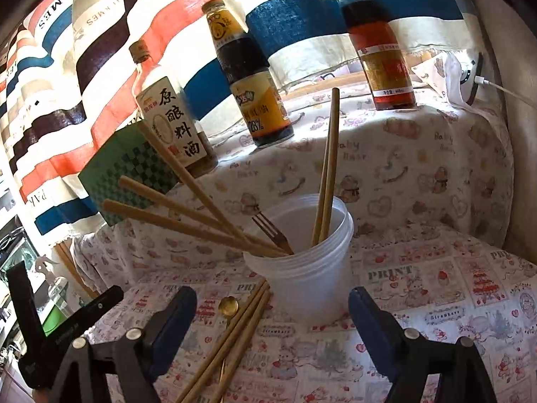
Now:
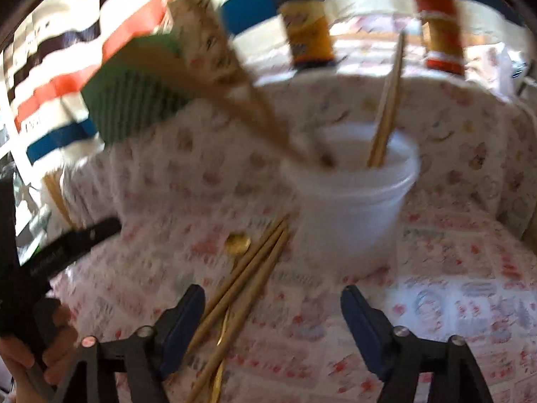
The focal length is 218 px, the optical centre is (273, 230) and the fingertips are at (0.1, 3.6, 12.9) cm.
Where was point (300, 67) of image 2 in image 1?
[258, 141]
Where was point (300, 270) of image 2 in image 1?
[278, 324]
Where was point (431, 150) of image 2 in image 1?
[389, 191]
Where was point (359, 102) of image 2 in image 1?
[312, 166]
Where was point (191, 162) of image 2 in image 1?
[185, 237]
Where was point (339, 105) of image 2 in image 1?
[295, 174]
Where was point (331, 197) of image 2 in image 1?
[287, 273]
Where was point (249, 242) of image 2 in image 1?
[237, 305]
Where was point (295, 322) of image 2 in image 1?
[275, 366]
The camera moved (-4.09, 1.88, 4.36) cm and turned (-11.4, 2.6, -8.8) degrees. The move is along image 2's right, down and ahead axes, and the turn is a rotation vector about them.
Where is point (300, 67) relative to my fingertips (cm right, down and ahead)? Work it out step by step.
Same point in image 1: (258, 141)
Lens distortion: too large to triangulate
Depth by eye ≈ 20.6 cm
Right of the camera ≈ 3.3 cm
Down from the camera ≈ -19.5 cm
From the fingertips = (right, down, depth) - fingertips = (3.3, -19.5, 20.6) - (0.1, 3.6, 12.9) = (3.2, -23.1, 7.7) cm
If I closed now, would that point be between the fingertips? no
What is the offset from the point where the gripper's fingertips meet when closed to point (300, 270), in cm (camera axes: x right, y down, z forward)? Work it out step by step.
Same point in image 1: (278, 324)
Lens distortion: small
With the camera's turn undone = (278, 324) rotated by (11.4, -2.6, 8.8) degrees = (258, 275)
Shift in x = 258 - 300 = -42 px
Pixels from centre = 258 - 273 = -15 px
Depth = (focal length · move right - pixels from centre · move ahead) / shift = (218 · (-4.09) - (-15) · 4.36) / (-42) = (-891.62 - (-65.4)) / (-42) = -826.22 / (-42) = 19.7 cm
Right of the camera = (x - centre x) · depth / focal length = (300 - 273) · 19.7 / 218 = 2.4 cm
Down from the camera = (y - centre y) · depth / focal length = (270 - 230) · 19.7 / 218 = 3.6 cm
From the fingertips = (right, down, depth) - fingertips = (2.4, 3.6, 19.7) - (0.1, 3.6, 12.9) = (2.3, 0.0, 6.8) cm
If I closed now, would that point be between the fingertips? no
